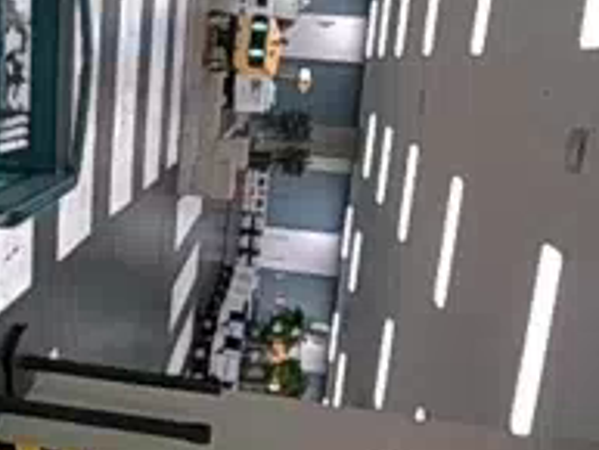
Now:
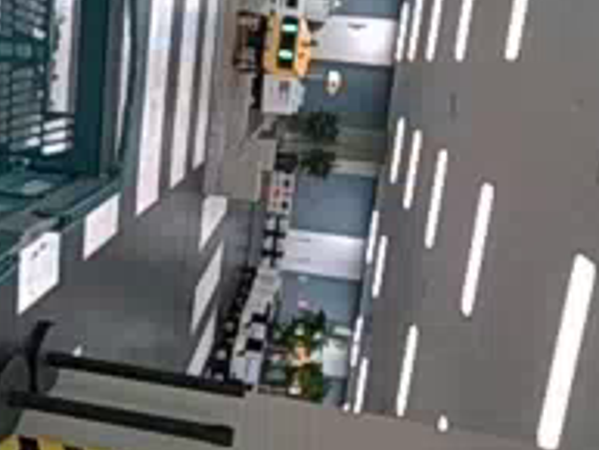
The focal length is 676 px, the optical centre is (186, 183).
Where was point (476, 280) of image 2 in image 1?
[448, 272]
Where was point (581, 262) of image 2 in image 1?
[548, 251]
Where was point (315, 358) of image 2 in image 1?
[293, 354]
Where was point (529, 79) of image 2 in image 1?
[496, 73]
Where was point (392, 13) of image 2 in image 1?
[361, 11]
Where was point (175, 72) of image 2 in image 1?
[146, 73]
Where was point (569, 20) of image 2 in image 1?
[532, 14]
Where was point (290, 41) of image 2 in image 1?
[260, 40]
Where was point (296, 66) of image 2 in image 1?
[267, 65]
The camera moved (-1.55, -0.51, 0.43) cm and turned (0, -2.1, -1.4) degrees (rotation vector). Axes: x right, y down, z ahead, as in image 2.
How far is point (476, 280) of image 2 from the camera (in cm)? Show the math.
Match in image 1: (448, 272)
Lens distortion: small
Corrected for the turn = (448, 272) rotated by (0, 2.1, 1.4) degrees = (475, 280)
Parallax in x = 475 - 476 = -1 px, too small to triangulate
Estimated depth ~ 613.6 cm
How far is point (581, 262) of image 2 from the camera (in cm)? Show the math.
Match in image 1: (548, 251)
Lens distortion: small
Corrected for the turn = (548, 251) rotated by (0, 2.1, 1.4) degrees = (579, 262)
Parallax in x = 579 - 581 = -2 px, too small to triangulate
Estimated depth ~ 389.7 cm
